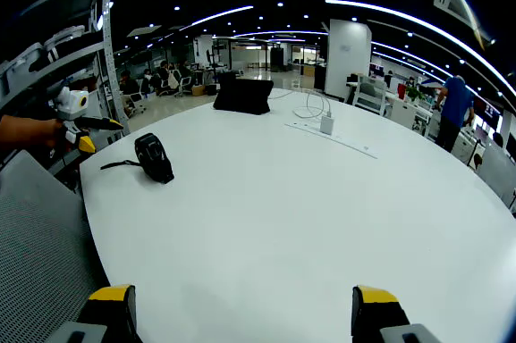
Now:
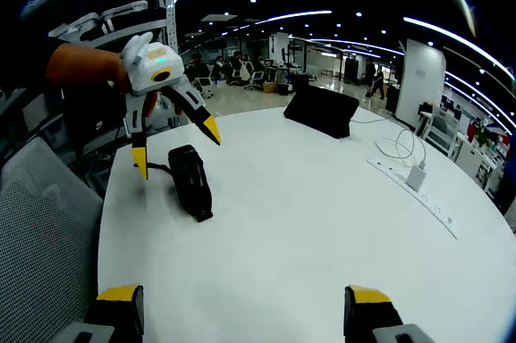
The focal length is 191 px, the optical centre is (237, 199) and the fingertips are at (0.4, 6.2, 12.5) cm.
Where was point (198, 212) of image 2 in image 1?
[164, 178]
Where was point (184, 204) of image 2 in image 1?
[152, 176]
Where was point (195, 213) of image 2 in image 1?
[162, 179]
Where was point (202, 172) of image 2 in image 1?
[162, 149]
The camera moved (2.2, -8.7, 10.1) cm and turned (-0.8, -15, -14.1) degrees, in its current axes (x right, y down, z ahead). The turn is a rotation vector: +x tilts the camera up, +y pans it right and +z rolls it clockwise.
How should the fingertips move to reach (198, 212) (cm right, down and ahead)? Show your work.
Same point in image 1: (164, 178)
Lens distortion: too large to triangulate
Depth ~ 26.4 cm
Right of the camera ~ -5.6 cm
Down from the camera ~ 1.8 cm
Offset = (right, down, depth) - fingertips = (-5.6, 1.8, 26.4) - (0.4, 6.2, 12.5) = (-6.0, -4.4, 13.9) cm
Would closing now pinch that exact spot? no
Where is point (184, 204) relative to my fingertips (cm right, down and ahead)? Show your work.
Same point in image 1: (152, 176)
Lens distortion: too large to triangulate
Depth ~ 27.1 cm
Right of the camera ~ -7.8 cm
Down from the camera ~ 0.7 cm
Offset = (right, down, depth) - fingertips = (-7.8, 0.7, 27.1) - (0.4, 6.2, 12.5) = (-8.2, -5.5, 14.6) cm
Would closing now pinch that exact spot? no
